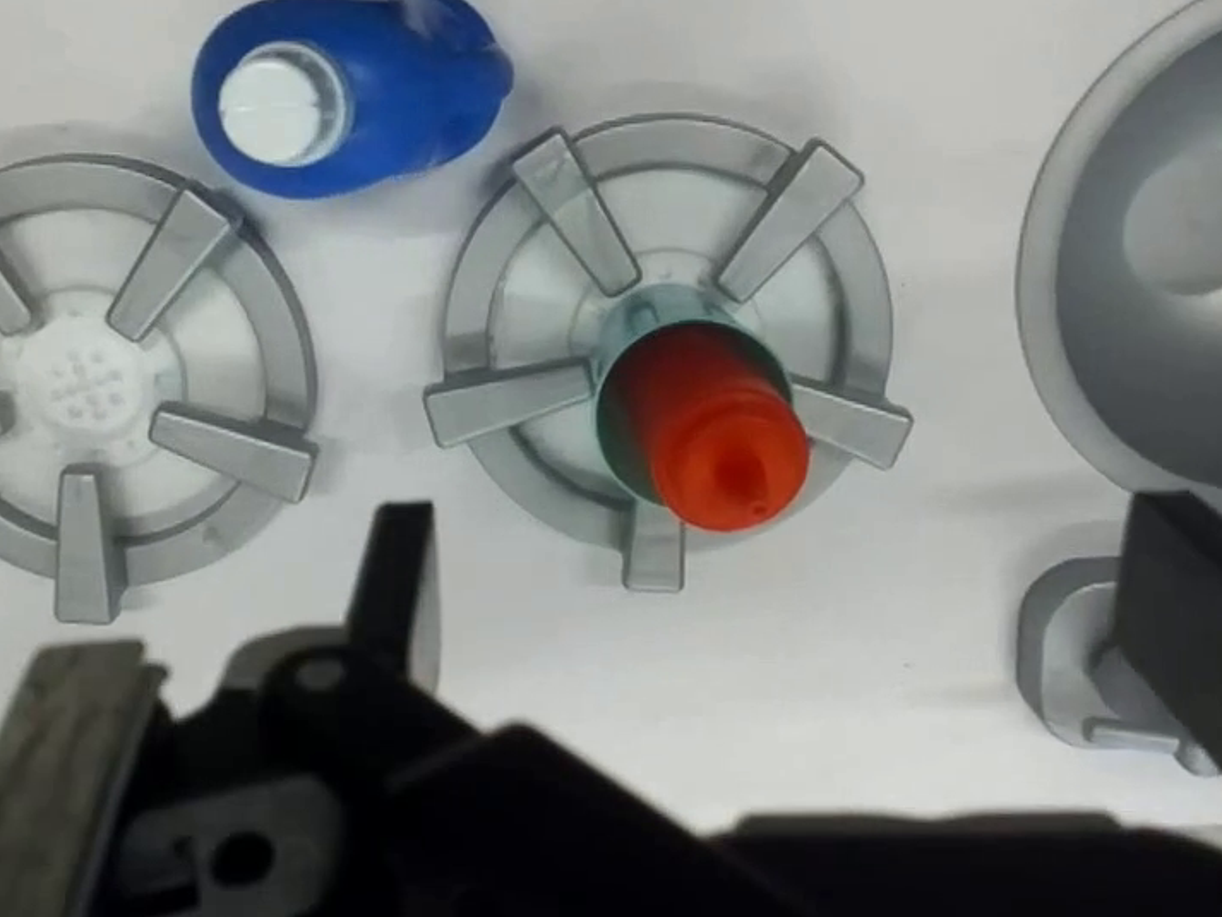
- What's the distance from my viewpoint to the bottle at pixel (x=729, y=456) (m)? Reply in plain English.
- Relative to the camera, the bottle at pixel (x=729, y=456) sits at a depth of 0.265 m.
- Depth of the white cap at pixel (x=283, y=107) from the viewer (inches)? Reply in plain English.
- The white cap at pixel (x=283, y=107) appears at a camera distance of 9.3 in.
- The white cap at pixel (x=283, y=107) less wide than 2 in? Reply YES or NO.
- YES
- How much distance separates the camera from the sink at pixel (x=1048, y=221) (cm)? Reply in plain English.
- In this image, the depth of the sink at pixel (x=1048, y=221) is roughly 36.6 cm.
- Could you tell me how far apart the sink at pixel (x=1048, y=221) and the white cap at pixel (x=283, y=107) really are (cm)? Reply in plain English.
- Between the sink at pixel (x=1048, y=221) and the white cap at pixel (x=283, y=107), the distance is 23.4 cm.
